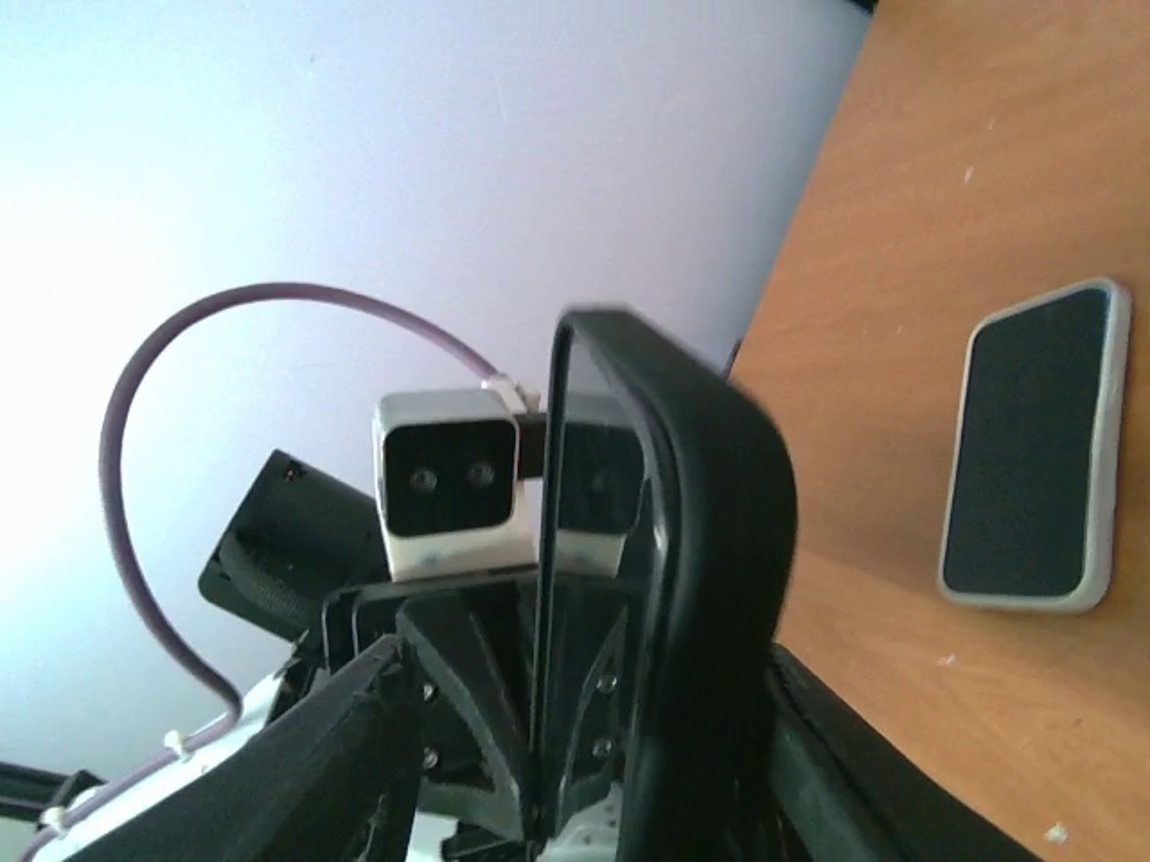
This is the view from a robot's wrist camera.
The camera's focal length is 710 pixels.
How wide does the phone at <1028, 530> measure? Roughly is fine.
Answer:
7 centimetres
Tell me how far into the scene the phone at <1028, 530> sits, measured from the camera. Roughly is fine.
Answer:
30 centimetres
